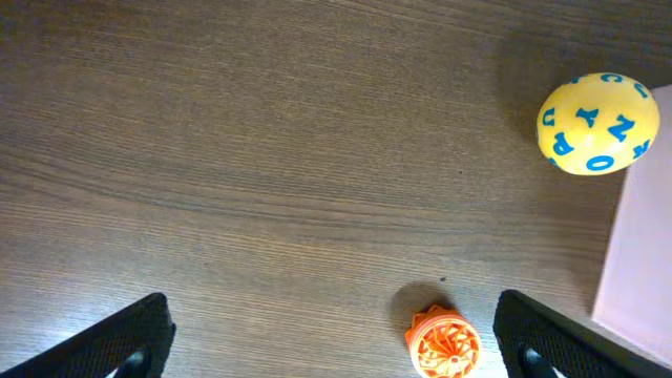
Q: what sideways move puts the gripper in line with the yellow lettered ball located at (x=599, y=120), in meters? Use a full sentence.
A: The left/right gap between the gripper fingers and the yellow lettered ball located at (x=599, y=120) measures 0.156 meters to the right.
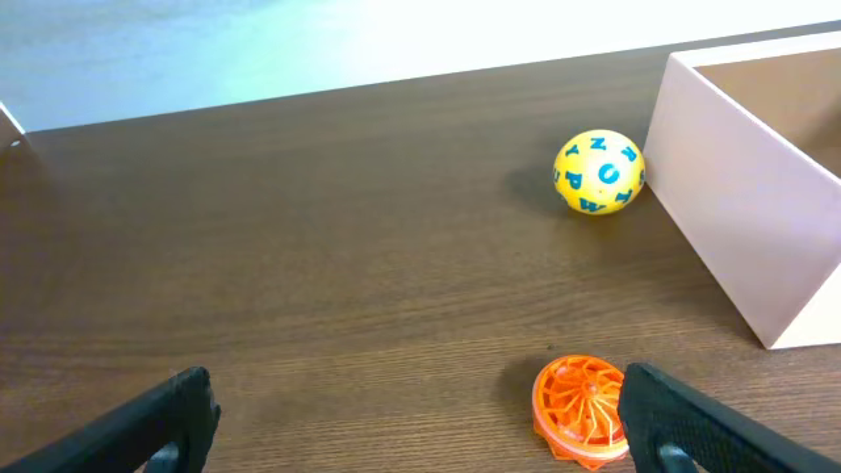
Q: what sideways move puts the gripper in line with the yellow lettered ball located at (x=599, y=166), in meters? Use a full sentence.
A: The left/right gap between the gripper fingers and the yellow lettered ball located at (x=599, y=166) measures 0.126 meters to the right.
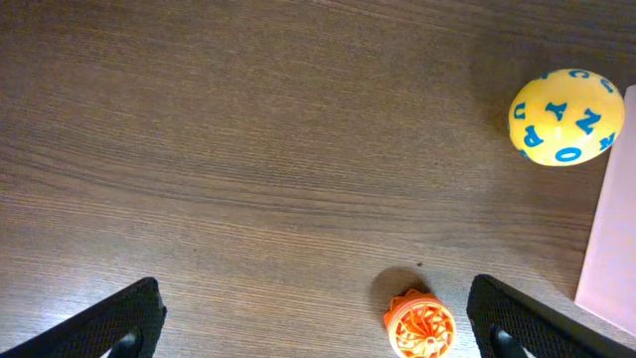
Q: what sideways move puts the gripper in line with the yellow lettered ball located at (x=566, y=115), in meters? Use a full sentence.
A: The left/right gap between the gripper fingers and the yellow lettered ball located at (x=566, y=115) measures 0.156 meters to the right.
